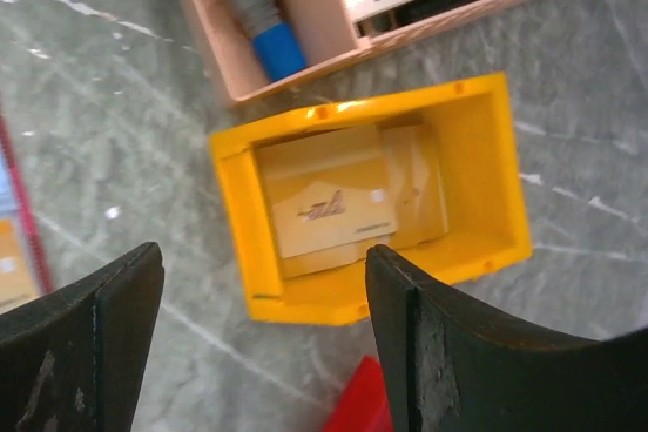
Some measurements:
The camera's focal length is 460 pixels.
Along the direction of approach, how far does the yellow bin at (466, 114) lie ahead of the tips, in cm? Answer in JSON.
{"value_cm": 15.5}
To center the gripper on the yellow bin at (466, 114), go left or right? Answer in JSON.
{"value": "right"}
